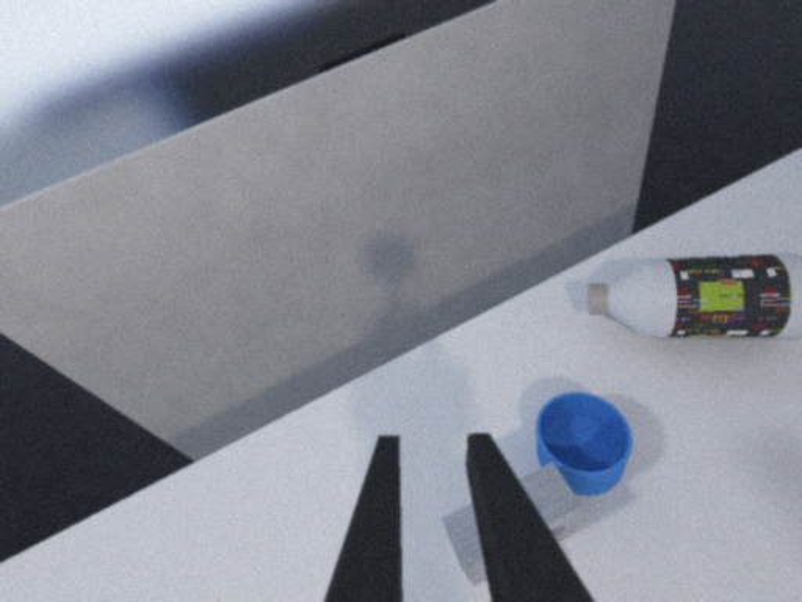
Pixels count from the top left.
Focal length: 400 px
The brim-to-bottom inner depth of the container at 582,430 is 3.4 cm.
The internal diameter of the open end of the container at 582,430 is 5.8 cm.
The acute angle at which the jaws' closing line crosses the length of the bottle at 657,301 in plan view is 13 deg.
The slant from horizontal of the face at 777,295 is 43 deg.
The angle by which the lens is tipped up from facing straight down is 46 deg.
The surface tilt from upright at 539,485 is 90 deg.
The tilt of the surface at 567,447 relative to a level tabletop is 0 deg.
